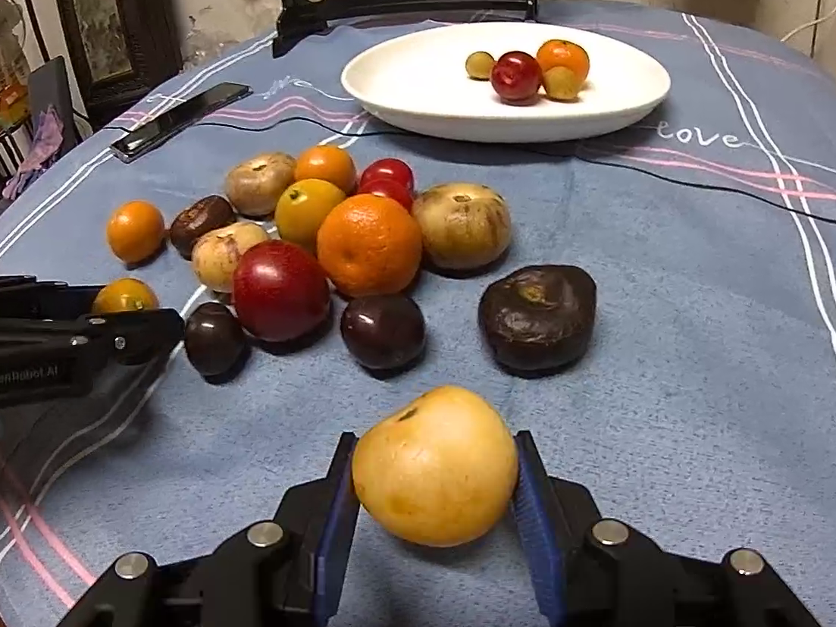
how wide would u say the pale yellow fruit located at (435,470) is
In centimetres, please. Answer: Something like 3.7 centimetres.
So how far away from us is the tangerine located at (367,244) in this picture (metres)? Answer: About 0.178 metres.
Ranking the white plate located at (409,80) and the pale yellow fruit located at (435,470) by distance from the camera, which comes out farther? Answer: It would be the white plate.
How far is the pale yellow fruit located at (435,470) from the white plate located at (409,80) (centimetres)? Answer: Just about 36.4 centimetres.
